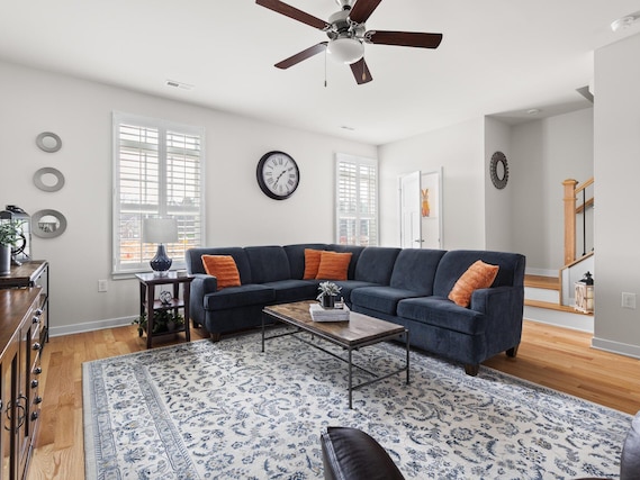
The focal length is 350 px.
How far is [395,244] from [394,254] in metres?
2.27

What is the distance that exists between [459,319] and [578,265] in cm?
252

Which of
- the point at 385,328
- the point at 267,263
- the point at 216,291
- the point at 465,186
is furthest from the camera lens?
the point at 465,186

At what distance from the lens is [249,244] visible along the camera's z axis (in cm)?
504

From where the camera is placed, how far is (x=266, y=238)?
5.22 meters

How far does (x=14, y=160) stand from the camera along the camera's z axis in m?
3.36

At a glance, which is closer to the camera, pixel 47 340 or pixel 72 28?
pixel 72 28

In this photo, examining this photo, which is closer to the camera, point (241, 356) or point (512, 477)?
point (512, 477)

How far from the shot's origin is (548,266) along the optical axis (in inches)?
219

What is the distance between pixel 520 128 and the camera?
570 cm

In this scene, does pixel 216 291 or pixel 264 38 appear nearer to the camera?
pixel 264 38

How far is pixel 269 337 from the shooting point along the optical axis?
3314 mm

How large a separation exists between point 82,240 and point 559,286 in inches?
222

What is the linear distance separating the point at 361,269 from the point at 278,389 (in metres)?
2.28

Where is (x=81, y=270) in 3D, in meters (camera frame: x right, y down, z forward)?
(-2.61, 0.33, 3.73)

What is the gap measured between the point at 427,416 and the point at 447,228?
157 inches

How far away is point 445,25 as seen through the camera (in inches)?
110

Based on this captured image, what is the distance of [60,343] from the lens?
11.0 feet

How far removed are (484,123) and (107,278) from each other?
5417mm

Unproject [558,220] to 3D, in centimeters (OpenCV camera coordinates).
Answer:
(369, -30, 544)

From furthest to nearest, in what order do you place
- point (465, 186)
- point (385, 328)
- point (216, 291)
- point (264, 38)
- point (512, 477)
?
point (465, 186) → point (216, 291) → point (264, 38) → point (385, 328) → point (512, 477)

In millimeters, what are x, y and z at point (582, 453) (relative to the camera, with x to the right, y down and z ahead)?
(1303, 1063, 1748)

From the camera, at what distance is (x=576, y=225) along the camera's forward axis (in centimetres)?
510
